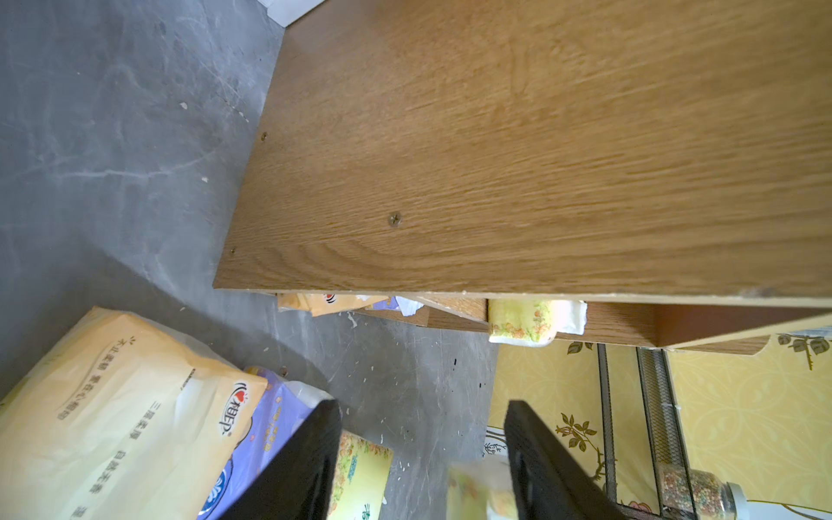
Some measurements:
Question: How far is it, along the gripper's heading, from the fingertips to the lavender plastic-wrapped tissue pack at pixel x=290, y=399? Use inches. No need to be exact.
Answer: 3 inches.

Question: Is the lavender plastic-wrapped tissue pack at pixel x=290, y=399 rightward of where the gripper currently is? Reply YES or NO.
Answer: NO.

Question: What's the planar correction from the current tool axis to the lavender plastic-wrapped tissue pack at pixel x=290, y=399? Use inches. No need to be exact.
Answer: 4 inches to the left, 4 inches down.

